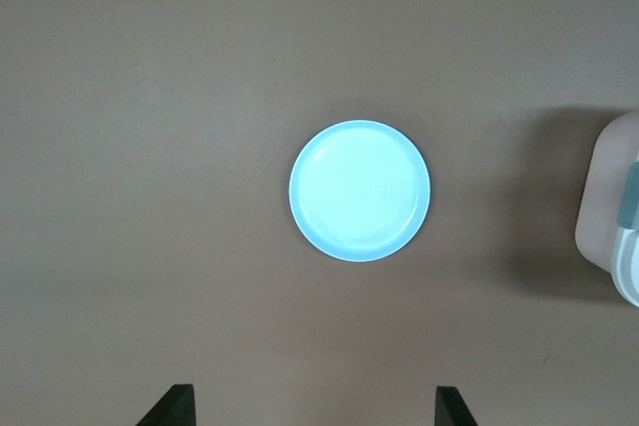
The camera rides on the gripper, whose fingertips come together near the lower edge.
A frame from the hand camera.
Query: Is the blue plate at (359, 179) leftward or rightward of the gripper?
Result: right
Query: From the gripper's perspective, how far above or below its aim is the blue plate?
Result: up by 12.9 cm
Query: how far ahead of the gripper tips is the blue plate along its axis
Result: 39.1 cm
